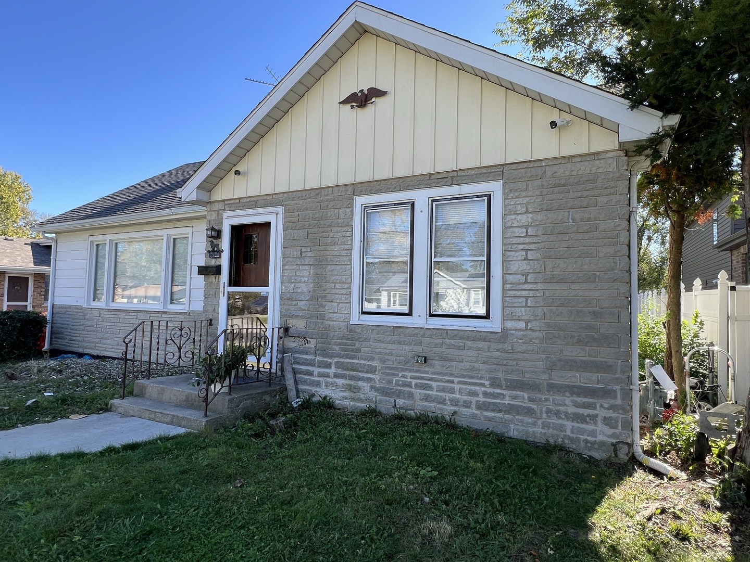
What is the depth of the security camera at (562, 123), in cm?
438.7
